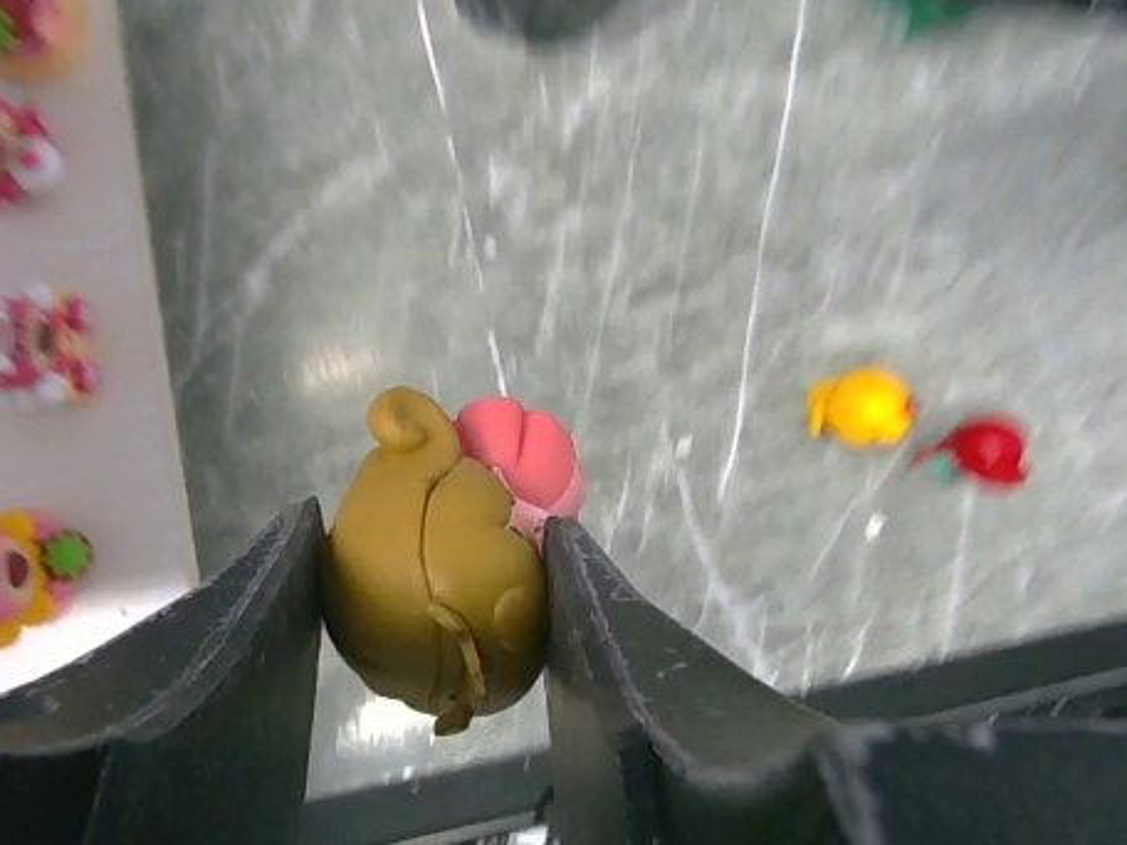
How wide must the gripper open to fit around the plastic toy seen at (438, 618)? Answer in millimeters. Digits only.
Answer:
31
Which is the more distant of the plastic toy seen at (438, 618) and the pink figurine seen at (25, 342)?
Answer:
pink figurine
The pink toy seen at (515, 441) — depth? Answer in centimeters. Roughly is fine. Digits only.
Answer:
16
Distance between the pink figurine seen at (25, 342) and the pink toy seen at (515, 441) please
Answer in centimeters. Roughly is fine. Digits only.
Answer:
29
